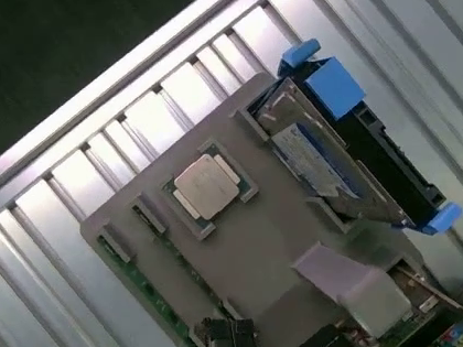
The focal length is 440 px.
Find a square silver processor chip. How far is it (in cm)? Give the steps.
Pixel: (205, 188)
Edge pixels: (183, 207), (229, 168)
Apparent size = sqrt((229 - 183)^2 + (207 - 168)^2) = 60 px
Real size: about 4.9 cm
Distance from the camera = focal length * real size / apparent size = 440 * 4.9 / 60 = 35.9 cm
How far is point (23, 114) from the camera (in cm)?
120.9
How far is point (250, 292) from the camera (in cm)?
36.2
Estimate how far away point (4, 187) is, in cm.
36.9
